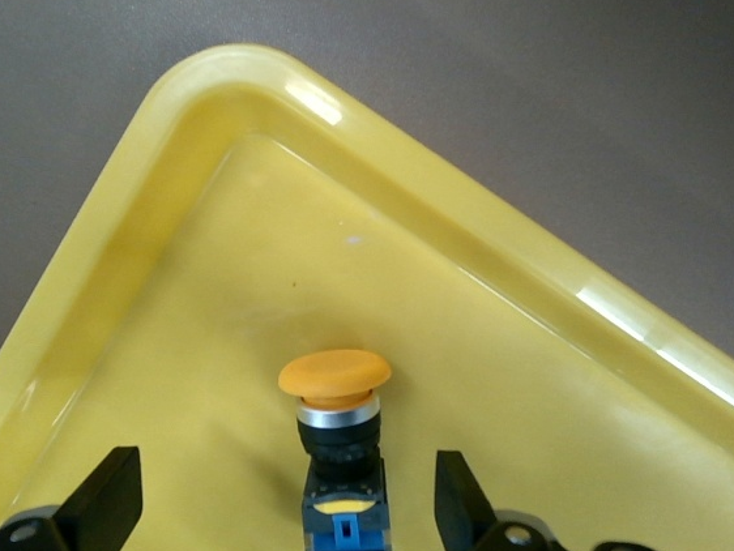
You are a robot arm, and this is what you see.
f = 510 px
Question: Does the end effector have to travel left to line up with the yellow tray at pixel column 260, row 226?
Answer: yes

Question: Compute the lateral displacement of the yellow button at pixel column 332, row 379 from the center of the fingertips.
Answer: Estimate: 1.3 centimetres right.

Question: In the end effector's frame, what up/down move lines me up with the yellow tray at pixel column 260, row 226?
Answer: Move 7.5 centimetres up.

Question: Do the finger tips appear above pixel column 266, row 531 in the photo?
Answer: Yes.

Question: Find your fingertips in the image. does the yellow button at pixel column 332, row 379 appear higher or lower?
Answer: The yellow button at pixel column 332, row 379 is higher in the image.

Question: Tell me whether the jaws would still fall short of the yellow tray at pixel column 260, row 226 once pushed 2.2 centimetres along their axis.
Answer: yes

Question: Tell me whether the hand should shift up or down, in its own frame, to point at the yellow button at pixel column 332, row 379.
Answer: You'd move up.

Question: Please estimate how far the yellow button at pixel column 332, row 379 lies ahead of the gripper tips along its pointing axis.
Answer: About 0.8 centimetres along the axis.

